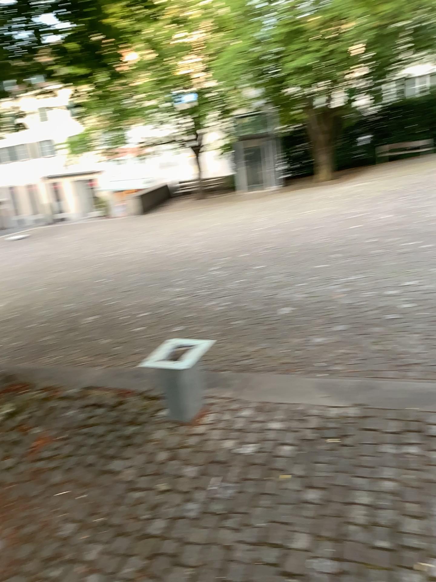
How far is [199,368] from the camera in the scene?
9.45 feet

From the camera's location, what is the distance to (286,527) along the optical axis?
199cm

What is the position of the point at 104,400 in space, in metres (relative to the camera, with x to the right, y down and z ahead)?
(-0.76, 0.73, 3.19)

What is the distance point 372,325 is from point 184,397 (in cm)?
217

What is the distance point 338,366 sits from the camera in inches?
142

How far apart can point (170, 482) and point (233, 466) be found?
1.06ft

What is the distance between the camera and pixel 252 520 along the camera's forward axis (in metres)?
2.05

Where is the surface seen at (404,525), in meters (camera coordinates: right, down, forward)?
(0.73, 0.93, 1.91)

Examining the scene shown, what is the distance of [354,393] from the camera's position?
294 centimetres

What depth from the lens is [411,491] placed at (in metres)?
2.08

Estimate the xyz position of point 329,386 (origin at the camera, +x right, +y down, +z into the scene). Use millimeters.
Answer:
(707, 622, 3098)

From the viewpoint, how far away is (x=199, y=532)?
203cm

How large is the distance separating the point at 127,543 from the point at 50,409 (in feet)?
4.37

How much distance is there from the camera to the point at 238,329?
15.8ft

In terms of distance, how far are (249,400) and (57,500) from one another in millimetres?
1250

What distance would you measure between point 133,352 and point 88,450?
7.11ft

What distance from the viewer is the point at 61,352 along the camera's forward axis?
15.7 feet

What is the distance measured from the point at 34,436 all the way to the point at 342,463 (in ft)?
5.82
